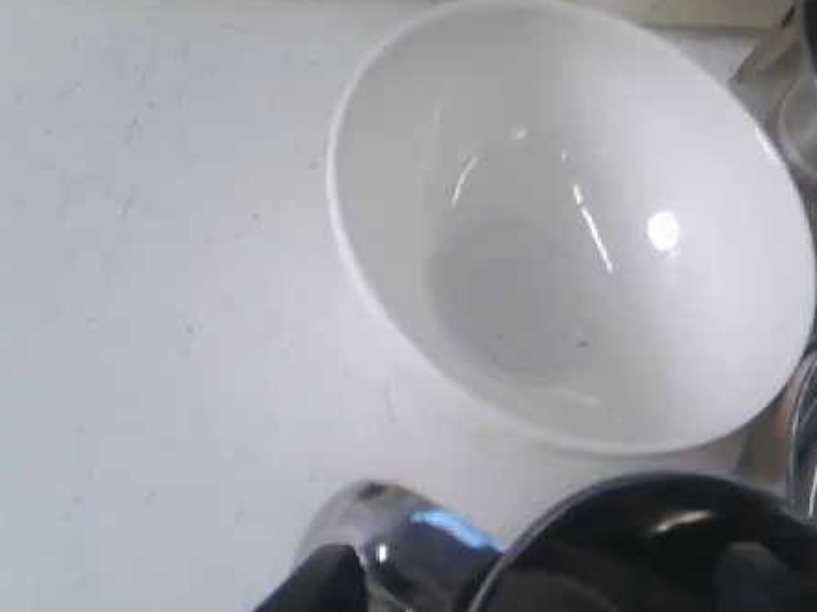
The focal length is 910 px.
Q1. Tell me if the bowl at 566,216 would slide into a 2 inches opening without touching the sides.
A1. No.

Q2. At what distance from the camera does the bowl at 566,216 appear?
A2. Approx. 263 millimetres.

